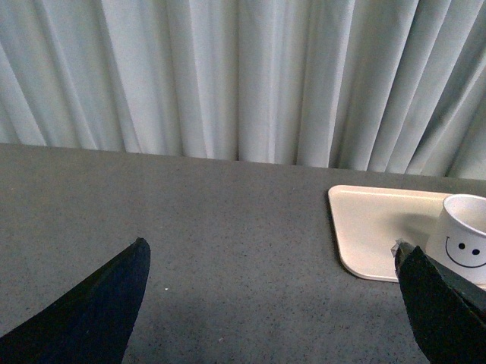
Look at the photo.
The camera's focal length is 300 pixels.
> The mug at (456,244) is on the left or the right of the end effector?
Right.
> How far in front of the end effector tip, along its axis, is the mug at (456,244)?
About 206 mm.
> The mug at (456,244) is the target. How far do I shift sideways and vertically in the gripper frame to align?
Right: 255 mm, down: 178 mm.
